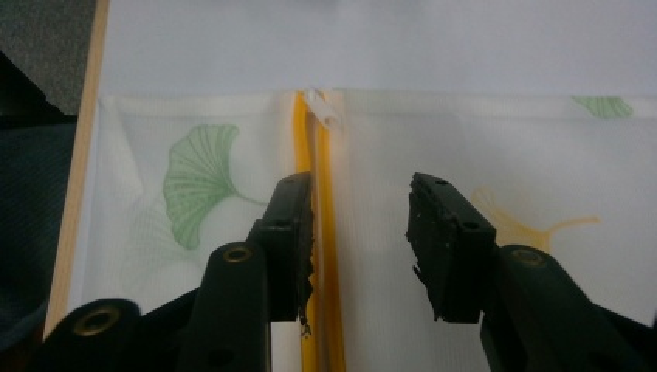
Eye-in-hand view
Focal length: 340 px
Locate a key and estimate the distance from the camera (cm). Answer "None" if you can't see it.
None

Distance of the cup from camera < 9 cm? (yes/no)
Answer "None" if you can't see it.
None

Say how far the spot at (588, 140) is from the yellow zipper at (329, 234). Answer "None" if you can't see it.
13.6 cm

